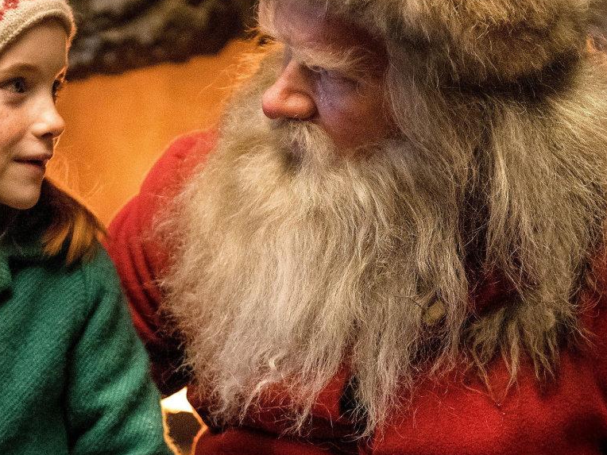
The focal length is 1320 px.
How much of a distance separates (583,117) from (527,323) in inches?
9.0

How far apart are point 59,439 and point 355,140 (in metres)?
0.46

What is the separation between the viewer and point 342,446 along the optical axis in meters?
1.49

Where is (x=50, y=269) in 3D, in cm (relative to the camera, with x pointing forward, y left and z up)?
(143, 28, -5)

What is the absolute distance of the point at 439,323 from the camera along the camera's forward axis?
1.44 m

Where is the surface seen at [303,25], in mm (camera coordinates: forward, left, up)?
(1396, 2, 209)

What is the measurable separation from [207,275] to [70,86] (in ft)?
2.31

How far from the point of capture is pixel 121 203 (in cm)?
228

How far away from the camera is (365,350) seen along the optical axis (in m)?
1.44

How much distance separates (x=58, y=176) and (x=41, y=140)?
33cm

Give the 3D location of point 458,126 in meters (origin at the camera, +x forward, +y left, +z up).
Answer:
(1.40, -0.16, 0.10)

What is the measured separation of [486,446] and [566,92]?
0.39 m

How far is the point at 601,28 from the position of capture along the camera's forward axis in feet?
6.87

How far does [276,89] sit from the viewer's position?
4.73 ft

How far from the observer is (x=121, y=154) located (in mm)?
2258

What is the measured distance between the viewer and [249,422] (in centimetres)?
153

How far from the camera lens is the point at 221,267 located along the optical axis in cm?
152

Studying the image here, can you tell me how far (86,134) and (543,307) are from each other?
3.43 ft
